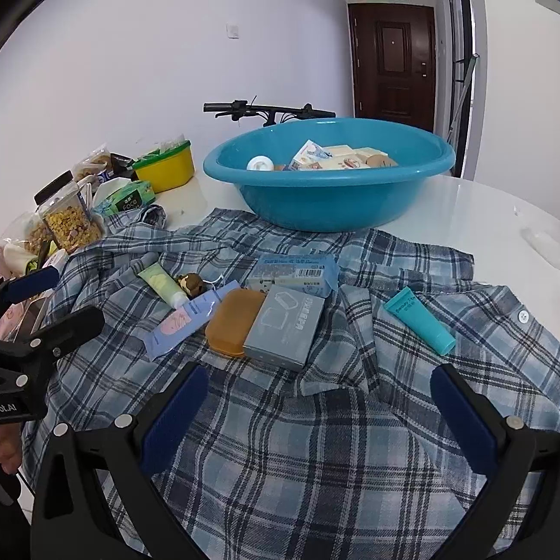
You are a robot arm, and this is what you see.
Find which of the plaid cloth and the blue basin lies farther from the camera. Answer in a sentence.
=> Between the plaid cloth and the blue basin, the more distant from the lens is the blue basin.
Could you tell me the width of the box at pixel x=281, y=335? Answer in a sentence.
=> The estimated width of the box at pixel x=281, y=335 is 4.6 cm.
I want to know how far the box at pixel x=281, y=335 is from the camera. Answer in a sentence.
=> The depth of the box at pixel x=281, y=335 is 19.1 cm.
